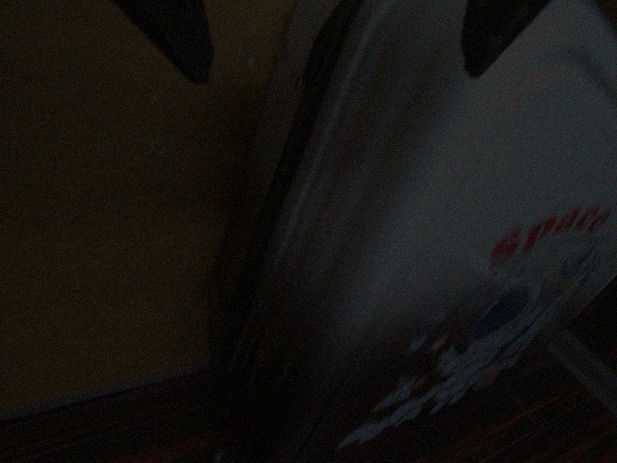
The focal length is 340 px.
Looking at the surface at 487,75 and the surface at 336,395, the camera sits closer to the surface at 487,75.
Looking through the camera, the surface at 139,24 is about 0.078 m away.
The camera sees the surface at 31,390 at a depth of 0.428 m.
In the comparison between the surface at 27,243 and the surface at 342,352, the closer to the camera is the surface at 342,352.
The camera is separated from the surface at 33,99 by 0.284 m.
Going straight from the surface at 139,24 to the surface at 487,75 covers 0.117 m.
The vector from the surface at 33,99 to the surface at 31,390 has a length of 0.325 m.
